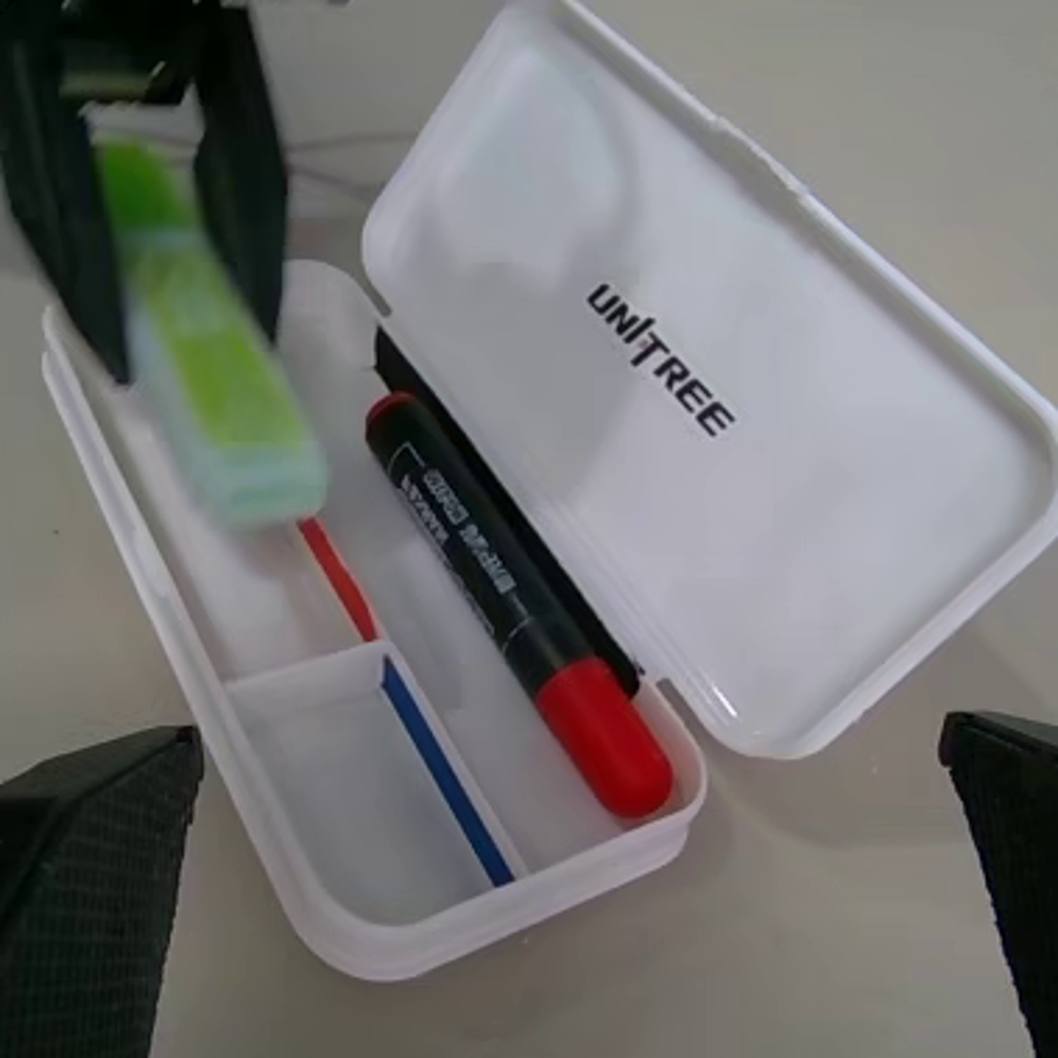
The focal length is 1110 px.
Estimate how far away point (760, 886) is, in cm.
24.3
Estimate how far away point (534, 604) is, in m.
0.245
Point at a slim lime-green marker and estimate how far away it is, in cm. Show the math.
Pixel: (219, 389)
Endpoints: (131, 366), (246, 308)
Apparent size = √((246 − 131)² + (366 − 308)²) = 129 px
Physical size ≈ 2.6 cm
Distance from the camera = focal length × physical size ÷ apparent size = 1110 × 2.6 ÷ 129 = 22.4 cm
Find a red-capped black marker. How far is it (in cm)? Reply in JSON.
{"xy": [512, 612], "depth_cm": 24.7}
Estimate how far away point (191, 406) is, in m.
0.208
